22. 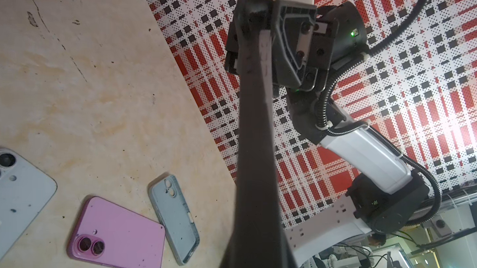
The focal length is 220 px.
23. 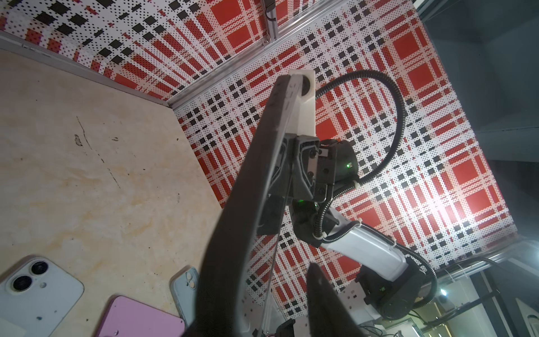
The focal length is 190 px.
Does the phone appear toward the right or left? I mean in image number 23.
left
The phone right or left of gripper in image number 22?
left
